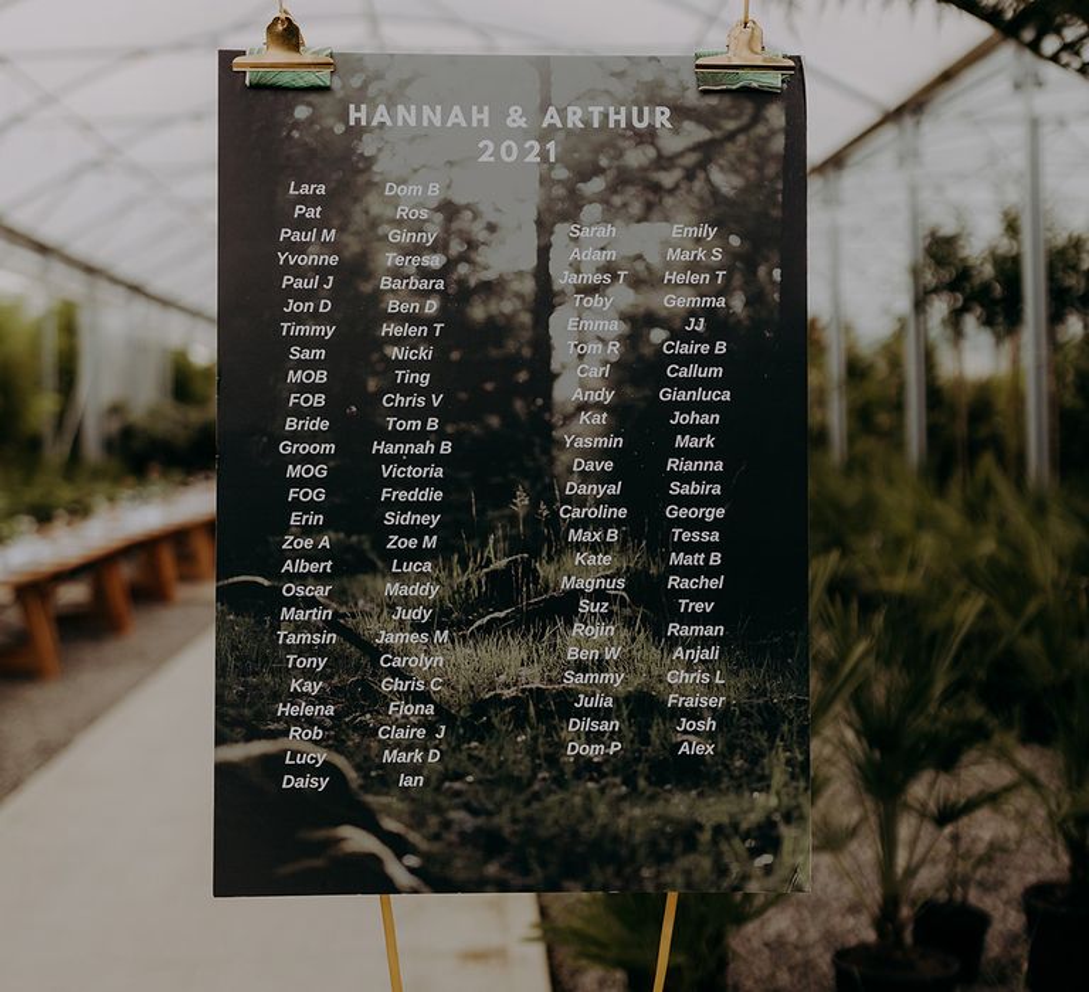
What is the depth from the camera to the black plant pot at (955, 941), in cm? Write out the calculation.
Edge pixels: (963, 900), (963, 984)
Physical size parallel to the image plane ≈ 21.0 cm
Apparent size = 984 - 900 = 84 px
Focal length ≈ 1170 px
Depth = focal length × physical size / apparent size = 1170 × 21.0 / 84 = 292.5 cm
